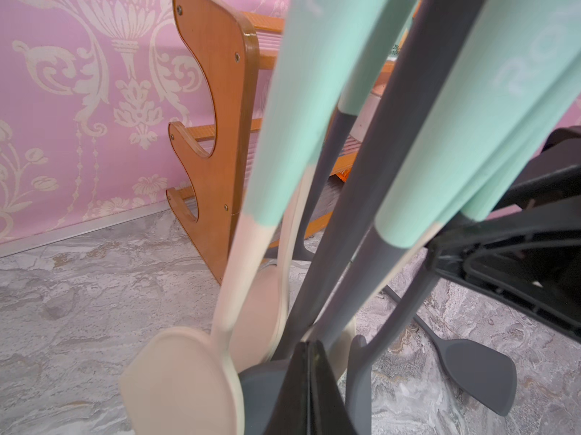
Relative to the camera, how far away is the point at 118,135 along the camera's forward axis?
35.0 cm

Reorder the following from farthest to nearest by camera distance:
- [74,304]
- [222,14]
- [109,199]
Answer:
[109,199], [74,304], [222,14]

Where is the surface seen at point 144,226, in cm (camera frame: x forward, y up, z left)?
(40.5, -1.2, 22.7)

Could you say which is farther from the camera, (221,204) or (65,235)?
(65,235)

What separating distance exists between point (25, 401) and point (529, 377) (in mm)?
670

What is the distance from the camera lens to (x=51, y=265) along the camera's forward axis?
1.112 ft

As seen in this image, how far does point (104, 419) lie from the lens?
25.5cm

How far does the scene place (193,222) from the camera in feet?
1.214

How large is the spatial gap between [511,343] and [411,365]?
230mm

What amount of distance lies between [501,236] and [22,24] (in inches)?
15.60

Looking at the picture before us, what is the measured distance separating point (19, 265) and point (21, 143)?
14.1cm

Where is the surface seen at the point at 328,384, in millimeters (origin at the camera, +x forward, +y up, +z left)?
(71, -45, -11)

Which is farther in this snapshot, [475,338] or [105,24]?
[475,338]

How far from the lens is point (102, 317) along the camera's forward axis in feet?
1.025

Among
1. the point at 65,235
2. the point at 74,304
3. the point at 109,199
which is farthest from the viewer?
the point at 109,199

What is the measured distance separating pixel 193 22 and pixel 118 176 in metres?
0.282

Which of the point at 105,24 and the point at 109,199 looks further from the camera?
the point at 109,199

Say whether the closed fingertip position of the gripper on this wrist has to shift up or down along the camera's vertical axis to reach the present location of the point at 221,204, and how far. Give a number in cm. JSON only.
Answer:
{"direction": "up", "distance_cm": 6.2}

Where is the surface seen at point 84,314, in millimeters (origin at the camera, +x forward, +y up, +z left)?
(311, -107, 241)

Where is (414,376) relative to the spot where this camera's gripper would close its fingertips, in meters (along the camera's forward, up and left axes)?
(0.248, -0.166, -0.172)

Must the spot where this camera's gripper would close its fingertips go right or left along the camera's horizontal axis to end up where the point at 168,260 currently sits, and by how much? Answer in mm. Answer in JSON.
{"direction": "left", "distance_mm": 186}

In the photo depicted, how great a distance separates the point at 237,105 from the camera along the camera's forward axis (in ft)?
0.597

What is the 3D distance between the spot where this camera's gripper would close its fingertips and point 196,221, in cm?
29.1

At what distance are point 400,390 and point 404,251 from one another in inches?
13.63

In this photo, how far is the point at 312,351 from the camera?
3.36 inches

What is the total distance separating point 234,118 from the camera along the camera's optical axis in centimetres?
19.1

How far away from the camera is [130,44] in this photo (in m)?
0.292
